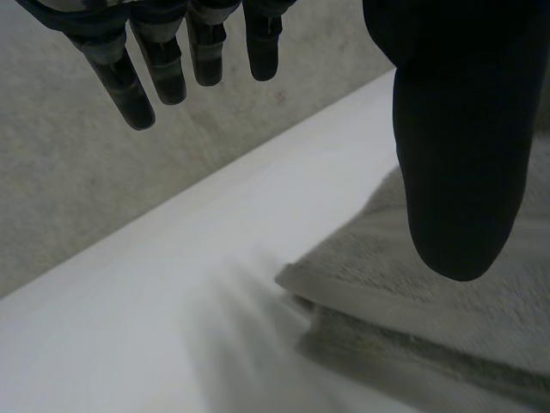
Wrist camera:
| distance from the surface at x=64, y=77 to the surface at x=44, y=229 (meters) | 0.267 |
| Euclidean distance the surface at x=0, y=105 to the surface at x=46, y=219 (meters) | 0.197 |
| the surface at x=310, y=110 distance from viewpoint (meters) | 0.790 |
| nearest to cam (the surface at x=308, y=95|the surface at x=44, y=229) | surface at x=44, y=229 |
